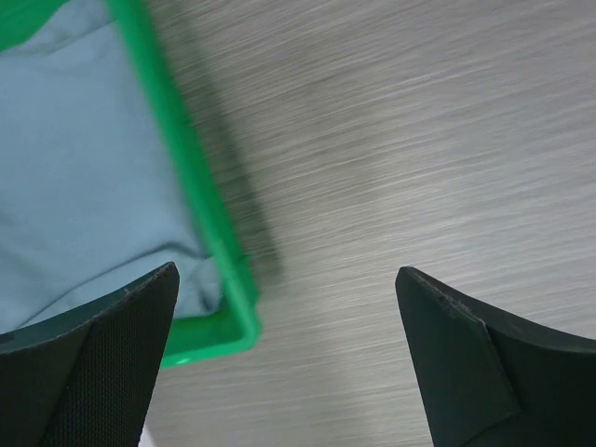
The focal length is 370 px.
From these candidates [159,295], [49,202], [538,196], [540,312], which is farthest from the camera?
[49,202]

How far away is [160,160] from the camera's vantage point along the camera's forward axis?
12.12 inches

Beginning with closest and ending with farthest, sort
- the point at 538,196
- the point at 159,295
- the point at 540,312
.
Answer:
the point at 159,295 → the point at 538,196 → the point at 540,312

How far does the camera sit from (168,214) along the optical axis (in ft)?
1.044

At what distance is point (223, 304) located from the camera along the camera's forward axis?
0.345 metres

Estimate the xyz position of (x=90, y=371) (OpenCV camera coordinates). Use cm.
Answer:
(-4.7, 3.3, 8.2)

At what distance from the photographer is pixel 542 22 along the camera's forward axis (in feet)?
0.834

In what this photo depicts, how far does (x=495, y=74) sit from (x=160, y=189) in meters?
0.280

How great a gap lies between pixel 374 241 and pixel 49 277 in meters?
0.310

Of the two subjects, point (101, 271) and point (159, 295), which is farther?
point (101, 271)

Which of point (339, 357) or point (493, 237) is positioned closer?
point (493, 237)

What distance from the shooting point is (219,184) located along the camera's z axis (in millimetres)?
323

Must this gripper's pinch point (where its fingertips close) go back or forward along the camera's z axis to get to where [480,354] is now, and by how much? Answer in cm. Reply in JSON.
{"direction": "back", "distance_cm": 6.5}

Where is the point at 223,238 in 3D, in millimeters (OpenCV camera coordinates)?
(-58, 10, 279)

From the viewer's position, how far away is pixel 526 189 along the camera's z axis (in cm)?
28.3

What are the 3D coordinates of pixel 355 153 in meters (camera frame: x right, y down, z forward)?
(0.046, -0.059, 0.298)

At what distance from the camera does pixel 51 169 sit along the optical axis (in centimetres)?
32.8

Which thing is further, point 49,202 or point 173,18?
point 49,202

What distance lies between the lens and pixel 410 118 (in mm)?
284

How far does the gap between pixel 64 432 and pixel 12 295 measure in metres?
0.355

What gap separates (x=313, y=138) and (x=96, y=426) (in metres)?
0.253

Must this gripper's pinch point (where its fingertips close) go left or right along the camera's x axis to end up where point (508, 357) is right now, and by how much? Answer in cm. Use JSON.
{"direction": "right", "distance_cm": 4.6}

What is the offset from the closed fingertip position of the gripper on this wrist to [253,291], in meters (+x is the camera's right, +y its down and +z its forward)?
(-0.037, 0.041, 0.176)

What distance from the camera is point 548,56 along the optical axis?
0.849 feet

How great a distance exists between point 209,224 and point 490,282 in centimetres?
23.5

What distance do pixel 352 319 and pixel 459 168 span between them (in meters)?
0.161

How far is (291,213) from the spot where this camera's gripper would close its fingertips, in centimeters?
17.3
